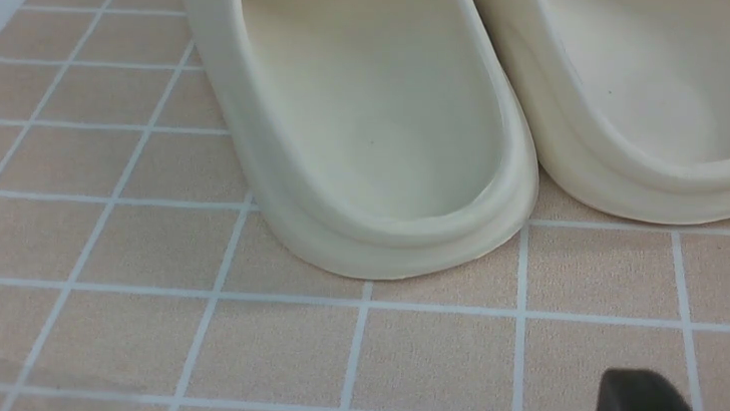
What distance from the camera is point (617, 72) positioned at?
329 millimetres

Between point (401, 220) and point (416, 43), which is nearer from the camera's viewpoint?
point (401, 220)

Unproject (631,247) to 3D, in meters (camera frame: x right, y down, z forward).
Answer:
(0.087, 0.014, 0.295)

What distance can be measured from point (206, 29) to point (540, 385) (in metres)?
0.18

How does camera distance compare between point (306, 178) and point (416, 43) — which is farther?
point (416, 43)

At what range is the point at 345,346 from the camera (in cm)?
27.6

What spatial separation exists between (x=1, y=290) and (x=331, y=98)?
13.1 centimetres

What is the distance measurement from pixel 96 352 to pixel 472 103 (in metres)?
0.15

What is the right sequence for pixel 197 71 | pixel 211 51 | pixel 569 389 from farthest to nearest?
pixel 197 71, pixel 211 51, pixel 569 389

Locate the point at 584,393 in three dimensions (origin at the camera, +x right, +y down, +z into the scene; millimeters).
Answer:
(63, 54, 257)

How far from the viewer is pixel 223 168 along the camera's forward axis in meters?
0.34

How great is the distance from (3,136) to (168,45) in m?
0.08

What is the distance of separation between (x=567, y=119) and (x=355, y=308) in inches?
3.68

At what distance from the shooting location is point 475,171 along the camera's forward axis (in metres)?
0.29

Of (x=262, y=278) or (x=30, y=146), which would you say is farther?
(x=30, y=146)

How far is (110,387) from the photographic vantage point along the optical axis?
272 millimetres

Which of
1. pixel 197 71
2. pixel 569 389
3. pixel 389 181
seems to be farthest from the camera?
pixel 197 71

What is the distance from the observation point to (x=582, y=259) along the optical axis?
0.963ft

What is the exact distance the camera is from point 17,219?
0.33 meters

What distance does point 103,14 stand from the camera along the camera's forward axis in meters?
0.42

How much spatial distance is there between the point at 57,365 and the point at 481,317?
0.13 meters

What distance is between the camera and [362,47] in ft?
1.16

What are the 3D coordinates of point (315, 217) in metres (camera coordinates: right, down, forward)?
(-0.015, 0.004, 0.280)
